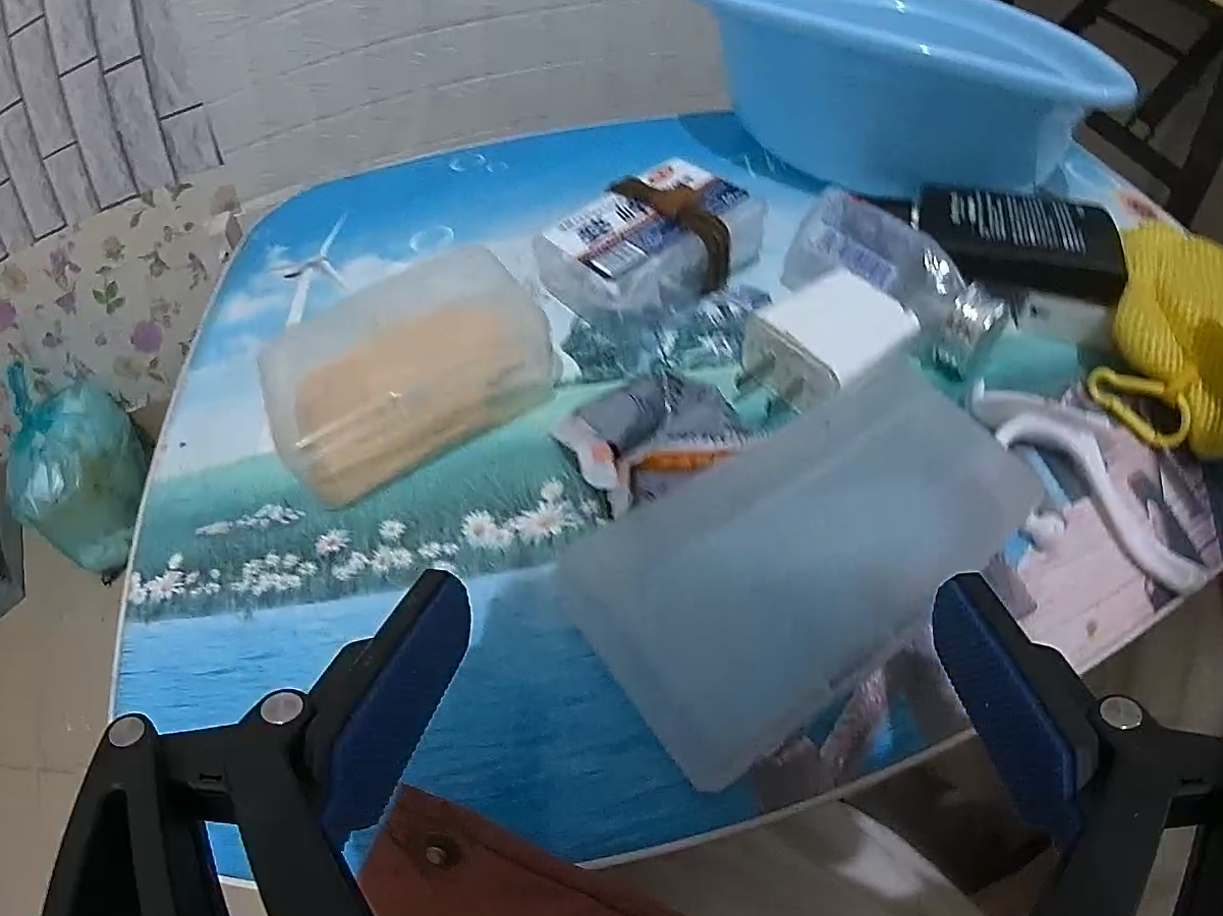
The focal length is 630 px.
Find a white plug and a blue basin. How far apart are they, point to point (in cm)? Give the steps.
White plug: at (822, 336), depth ≈ 18.5 cm
Blue basin: at (884, 83), depth ≈ 22.7 cm
Offset in the image plane ≈ 11.9 cm
Depth offset = 22.7 - 18.5 = 4.2 cm
Straight-line distance = sqrt(offset in the image plane^2 + depth offset^2) = sqrt(11.9^2 + 4.2^2) = 12.6 cm
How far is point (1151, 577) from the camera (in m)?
0.156
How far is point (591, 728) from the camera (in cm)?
13.1
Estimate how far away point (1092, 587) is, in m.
0.156
